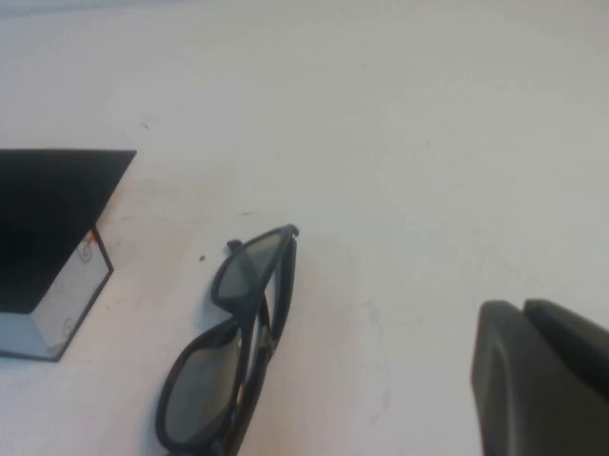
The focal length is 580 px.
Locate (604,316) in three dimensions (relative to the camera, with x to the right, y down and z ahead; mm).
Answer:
(145, 37, 281)

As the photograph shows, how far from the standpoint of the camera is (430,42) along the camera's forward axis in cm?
55.9

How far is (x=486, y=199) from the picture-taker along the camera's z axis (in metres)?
0.36

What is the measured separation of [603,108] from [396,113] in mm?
151

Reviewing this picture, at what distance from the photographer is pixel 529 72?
0.49 m

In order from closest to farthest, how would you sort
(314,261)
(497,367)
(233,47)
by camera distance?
(497,367) → (314,261) → (233,47)

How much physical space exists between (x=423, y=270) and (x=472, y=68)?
0.858 feet

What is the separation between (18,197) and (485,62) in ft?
1.29

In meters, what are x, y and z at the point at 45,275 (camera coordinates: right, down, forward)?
(-0.127, 0.018, 0.287)

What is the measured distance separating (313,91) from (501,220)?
0.22m

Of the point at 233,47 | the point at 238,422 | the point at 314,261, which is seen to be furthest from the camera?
the point at 233,47

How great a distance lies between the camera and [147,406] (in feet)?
0.89

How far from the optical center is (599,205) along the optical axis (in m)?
0.34

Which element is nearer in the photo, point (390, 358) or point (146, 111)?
point (390, 358)

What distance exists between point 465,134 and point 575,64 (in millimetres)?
148

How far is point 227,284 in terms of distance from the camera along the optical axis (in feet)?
1.02

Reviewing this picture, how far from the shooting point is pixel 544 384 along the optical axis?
0.272 feet

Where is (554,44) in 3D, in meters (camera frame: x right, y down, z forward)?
(0.228, -0.178, 0.528)

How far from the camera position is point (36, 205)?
0.33 metres

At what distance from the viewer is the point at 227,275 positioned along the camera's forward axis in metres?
0.32

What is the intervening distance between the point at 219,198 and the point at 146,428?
0.572ft

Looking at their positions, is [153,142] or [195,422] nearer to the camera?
[195,422]

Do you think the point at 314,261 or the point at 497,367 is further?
the point at 314,261
